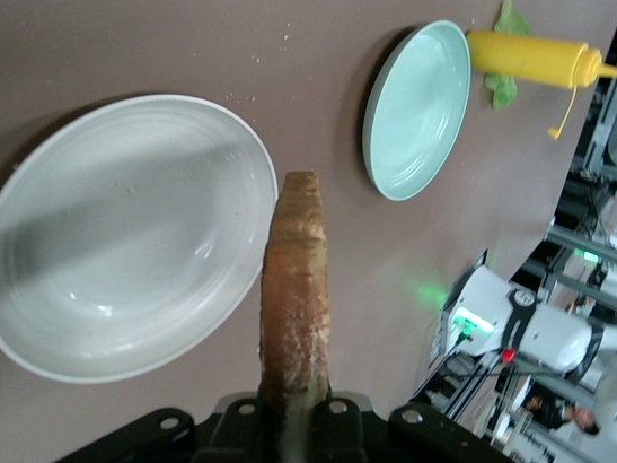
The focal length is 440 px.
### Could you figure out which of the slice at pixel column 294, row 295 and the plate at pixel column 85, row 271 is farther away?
the plate

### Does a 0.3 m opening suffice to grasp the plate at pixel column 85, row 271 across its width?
yes

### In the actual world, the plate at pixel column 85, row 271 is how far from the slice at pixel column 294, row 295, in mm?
about 204 mm

